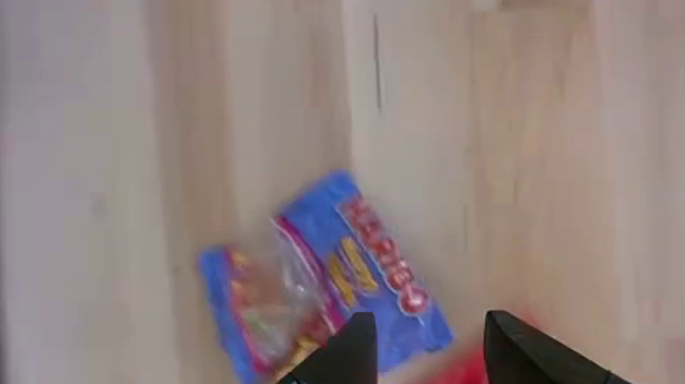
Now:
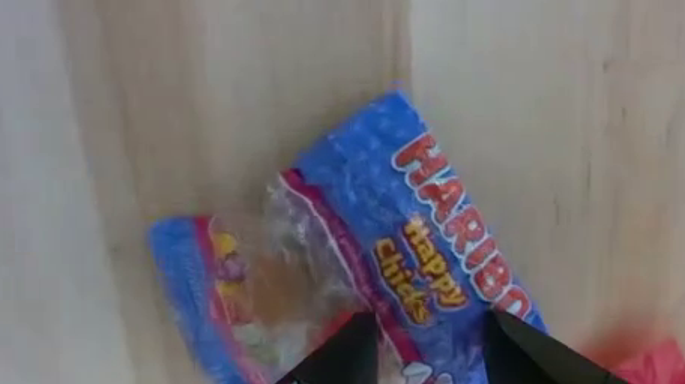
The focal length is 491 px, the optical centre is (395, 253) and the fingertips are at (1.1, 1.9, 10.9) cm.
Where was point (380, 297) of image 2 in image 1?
[330, 288]
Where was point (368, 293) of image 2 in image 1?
[323, 285]
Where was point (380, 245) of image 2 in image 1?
[330, 258]
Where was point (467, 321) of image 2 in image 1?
[383, 304]
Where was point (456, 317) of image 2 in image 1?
[375, 301]
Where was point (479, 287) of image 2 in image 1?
[390, 283]
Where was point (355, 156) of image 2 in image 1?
[315, 205]
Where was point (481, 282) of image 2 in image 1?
[391, 281]
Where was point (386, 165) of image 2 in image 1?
[334, 212]
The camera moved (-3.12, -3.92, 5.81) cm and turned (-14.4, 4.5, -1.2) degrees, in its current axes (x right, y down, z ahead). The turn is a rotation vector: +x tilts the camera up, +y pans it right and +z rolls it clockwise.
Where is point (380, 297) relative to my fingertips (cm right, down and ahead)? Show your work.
Same point in image 1: (330, 288)
Lens distortion: small
Corrected for the turn = (330, 288) rotated by (14.4, -4.5, 1.2) degrees = (289, 161)
Disparity in y = 161 - 297 = -136 px
Pixels from centre = 161 - 253 = -92 px
Depth = (focal length · move down - pixels from centre · move ahead) / disparity = (491 · (-3.92) - (-92) · 5.81) / (-136) = (-1924.72 - (-534.52)) / (-136) = -1390.2 / (-136) = 10.2 cm
Right of the camera = (x - centre x) · depth / focal length = (380 - 395) · 10.2 / 491 = -0.3 cm
Down from the camera = (y - centre y) · depth / focal length = (297 - 253) · 10.2 / 491 = 0.9 cm
From the fingertips = (right, down, depth) - fingertips = (-0.3, 0.9, 10.2) - (1.1, 1.9, 10.9) = (-1.4, -1.0, -0.7) cm
Would the fingertips close on that exact spot? maybe
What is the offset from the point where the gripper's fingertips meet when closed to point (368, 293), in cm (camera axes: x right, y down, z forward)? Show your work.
Same point in image 1: (323, 285)
Lens distortion: small
Corrected for the turn = (323, 285) rotated by (14.4, -4.5, 1.2) degrees = (282, 158)
Disparity in y = 158 - 293 = -135 px
Pixels from centre = 158 - 253 = -95 px
Depth = (focal length · move down - pixels from centre · move ahead) / disparity = (491 · (-3.92) - (-95) · 5.81) / (-135) = (-1924.72 - (-551.95)) / (-135) = -1372.77 / (-135) = 10.2 cm
Right of the camera = (x - centre x) · depth / focal length = (368 - 395) · 10.2 / 491 = -0.6 cm
Down from the camera = (y - centre y) · depth / focal length = (293 - 253) · 10.2 / 491 = 0.8 cm
From the fingertips = (right, down, depth) - fingertips = (-0.6, 0.8, 10.2) - (1.1, 1.9, 10.9) = (-1.7, -1.1, -0.7) cm
Would the fingertips close on that exact spot? maybe
